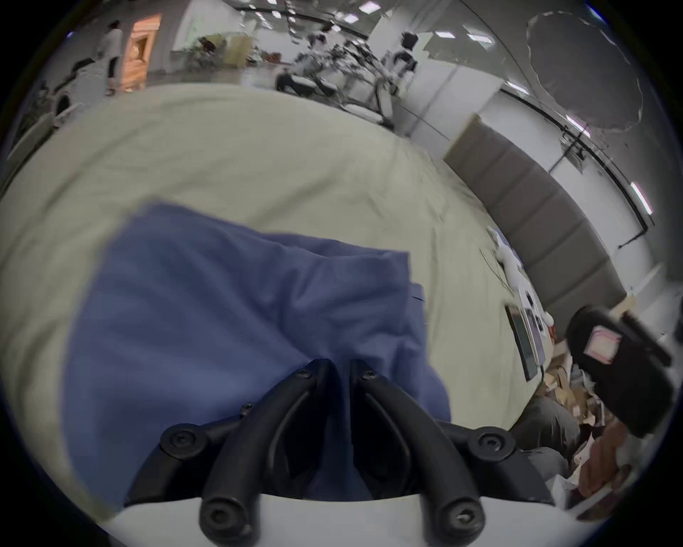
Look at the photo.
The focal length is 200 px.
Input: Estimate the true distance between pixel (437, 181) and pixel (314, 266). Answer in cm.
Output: 60.6 cm
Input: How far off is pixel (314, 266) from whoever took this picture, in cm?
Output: 13.8 cm
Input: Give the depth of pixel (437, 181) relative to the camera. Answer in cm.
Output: 55.7 cm
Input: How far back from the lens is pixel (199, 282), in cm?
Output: 10.7 cm
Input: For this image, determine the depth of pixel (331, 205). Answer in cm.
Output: 23.5 cm
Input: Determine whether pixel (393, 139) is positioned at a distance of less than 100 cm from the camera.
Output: yes
